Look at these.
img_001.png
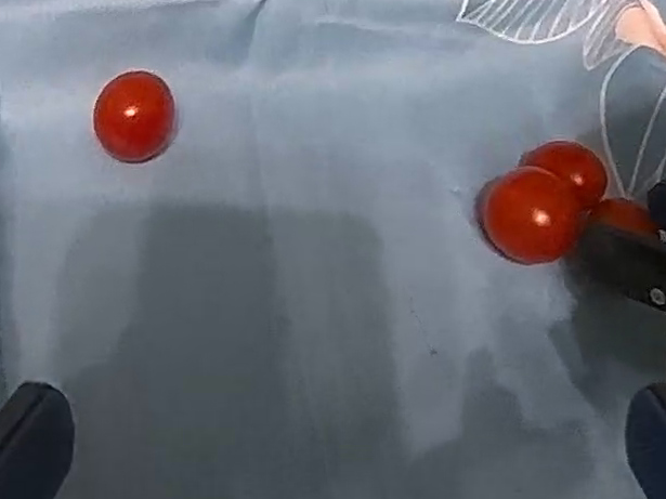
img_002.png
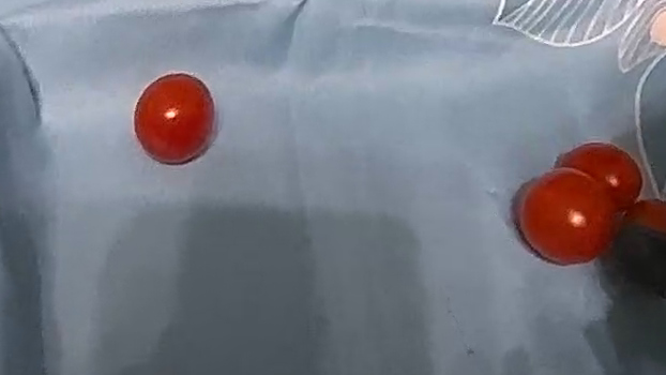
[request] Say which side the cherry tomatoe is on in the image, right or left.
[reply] right
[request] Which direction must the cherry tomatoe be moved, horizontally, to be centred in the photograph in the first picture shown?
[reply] left
